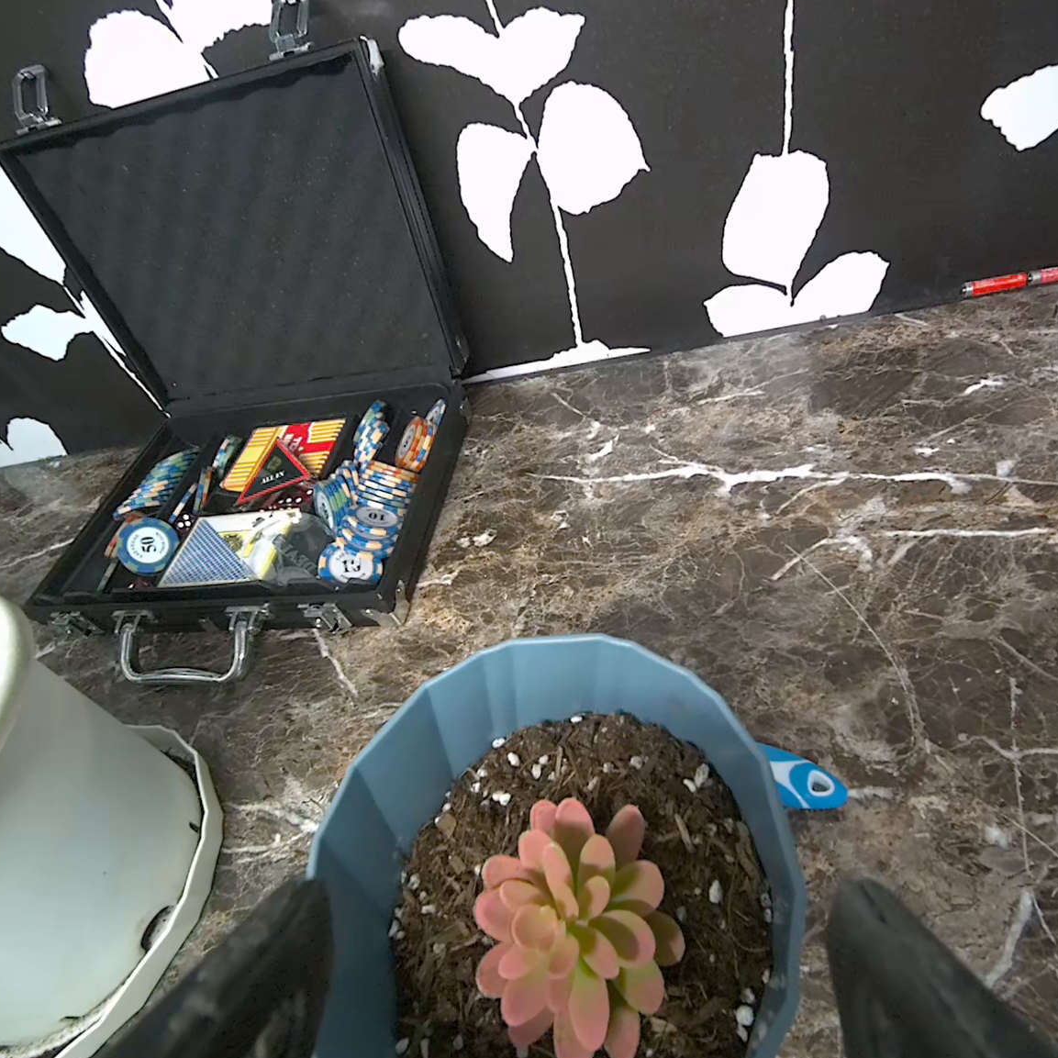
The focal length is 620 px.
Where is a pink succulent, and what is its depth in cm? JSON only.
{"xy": [570, 912], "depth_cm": 17.4}
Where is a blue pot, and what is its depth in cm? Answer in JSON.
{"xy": [527, 683], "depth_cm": 22.1}
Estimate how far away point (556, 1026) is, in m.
0.17
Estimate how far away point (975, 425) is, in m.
0.38
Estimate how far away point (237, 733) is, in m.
0.37
